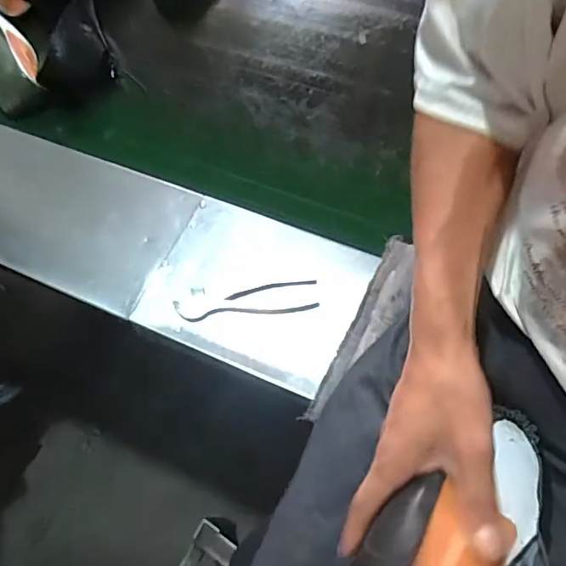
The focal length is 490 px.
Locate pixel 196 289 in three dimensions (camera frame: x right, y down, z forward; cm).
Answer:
(-11.7, 0.9, 66.4)

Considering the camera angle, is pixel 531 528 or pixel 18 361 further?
pixel 18 361

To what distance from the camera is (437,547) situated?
300 mm

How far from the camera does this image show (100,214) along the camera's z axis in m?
0.761

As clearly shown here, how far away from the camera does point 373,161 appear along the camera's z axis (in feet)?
2.578

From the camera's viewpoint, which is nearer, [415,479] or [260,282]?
[415,479]

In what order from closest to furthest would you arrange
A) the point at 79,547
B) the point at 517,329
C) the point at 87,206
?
the point at 517,329
the point at 87,206
the point at 79,547

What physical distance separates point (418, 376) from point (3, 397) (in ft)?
3.610

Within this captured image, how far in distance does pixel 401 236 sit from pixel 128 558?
107.0 centimetres

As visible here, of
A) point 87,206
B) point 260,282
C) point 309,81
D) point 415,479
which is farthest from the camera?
point 309,81

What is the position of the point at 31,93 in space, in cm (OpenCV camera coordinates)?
(-44.4, -33.3, 86.7)

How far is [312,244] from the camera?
2.270 ft

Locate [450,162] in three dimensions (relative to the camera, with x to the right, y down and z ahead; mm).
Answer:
(119, -86, 350)

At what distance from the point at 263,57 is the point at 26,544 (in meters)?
1.245

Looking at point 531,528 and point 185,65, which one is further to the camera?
point 185,65

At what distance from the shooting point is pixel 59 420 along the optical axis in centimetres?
124.5

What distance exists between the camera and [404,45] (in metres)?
0.877

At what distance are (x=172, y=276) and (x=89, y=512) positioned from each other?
2.848 feet

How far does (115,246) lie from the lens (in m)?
0.731

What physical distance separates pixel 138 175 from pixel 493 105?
0.572 metres

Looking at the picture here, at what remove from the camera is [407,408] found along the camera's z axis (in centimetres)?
33.2

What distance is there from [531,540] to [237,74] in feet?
2.668

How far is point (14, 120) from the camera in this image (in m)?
0.897
